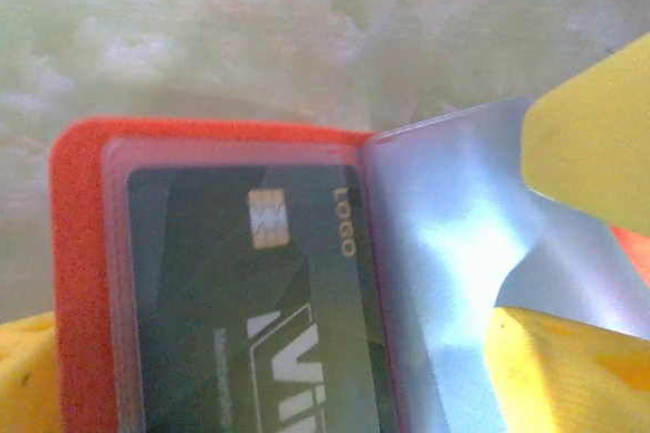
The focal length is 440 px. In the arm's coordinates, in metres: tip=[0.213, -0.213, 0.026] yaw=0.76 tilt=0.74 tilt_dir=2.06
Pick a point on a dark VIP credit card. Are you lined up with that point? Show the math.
Dark VIP credit card: at (261, 340)
Spot straight below the gripper: (297, 301)
Error right in the image ≈ -0.009 m
Error up in the image ≈ -0.007 m
Image right, in the arm's axes = (cos(yaw), sin(yaw)) = (cos(0.76), sin(0.76)) = (0.725, 0.689)
Image up, in the arm's axes = (-sin(yaw), cos(yaw)) = (-0.689, 0.725)
Move = error right × image right + error up × image up = -0.009 × (0.725, 0.689) + (-0.007) × (-0.689, 0.725) = (-0.002, -0.011) m
Target = tip + move = (0.213, -0.213) + (-0.002, -0.011) = (0.211, -0.224) m
Length of the move = √((-0.002)² + (-0.011)²) = 0.011 m
Lined up (within 0.02 m)? 0.011 < 0.02, so yes
